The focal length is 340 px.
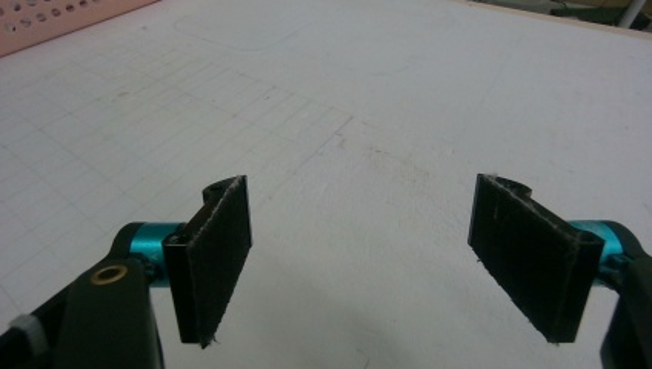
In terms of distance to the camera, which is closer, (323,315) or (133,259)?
(133,259)

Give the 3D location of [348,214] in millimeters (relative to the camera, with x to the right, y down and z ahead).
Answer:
(13, 17, 190)

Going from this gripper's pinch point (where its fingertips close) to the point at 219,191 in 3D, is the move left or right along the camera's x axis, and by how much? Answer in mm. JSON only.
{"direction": "left", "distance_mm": 37}

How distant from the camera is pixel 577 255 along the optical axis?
6.6 cm

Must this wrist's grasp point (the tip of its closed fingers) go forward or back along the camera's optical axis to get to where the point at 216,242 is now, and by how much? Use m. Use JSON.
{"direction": "back", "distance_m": 0.032}

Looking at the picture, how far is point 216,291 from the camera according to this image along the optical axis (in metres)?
0.079

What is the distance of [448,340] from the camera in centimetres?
14.3

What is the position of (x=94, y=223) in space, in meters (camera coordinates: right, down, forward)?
(-0.133, 0.023, 0.191)

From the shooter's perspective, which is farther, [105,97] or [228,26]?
[228,26]

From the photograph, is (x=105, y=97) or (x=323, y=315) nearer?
(x=323, y=315)

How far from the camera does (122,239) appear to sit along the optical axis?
0.076m

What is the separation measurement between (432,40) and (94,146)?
313 mm

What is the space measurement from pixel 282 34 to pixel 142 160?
0.209 meters

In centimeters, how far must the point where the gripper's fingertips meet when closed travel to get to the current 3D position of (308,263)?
6.8

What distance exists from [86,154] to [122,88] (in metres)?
0.087

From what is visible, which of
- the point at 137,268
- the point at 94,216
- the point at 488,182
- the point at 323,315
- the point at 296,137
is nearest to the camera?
the point at 137,268

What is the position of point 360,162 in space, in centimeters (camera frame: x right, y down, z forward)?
(2.3, -1.4, 21.8)

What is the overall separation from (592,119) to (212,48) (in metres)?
0.337

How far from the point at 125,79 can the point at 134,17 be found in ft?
0.510

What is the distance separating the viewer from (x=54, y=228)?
190 mm

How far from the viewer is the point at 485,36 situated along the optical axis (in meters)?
0.338

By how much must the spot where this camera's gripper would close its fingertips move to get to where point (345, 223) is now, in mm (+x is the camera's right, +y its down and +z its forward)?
(2, 15, 73)

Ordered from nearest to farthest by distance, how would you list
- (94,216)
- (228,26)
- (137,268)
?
1. (137,268)
2. (94,216)
3. (228,26)

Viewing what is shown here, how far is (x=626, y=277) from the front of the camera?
0.209 feet

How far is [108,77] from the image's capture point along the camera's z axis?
306 millimetres

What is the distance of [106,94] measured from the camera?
11.30 inches

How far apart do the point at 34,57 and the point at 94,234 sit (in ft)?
0.904
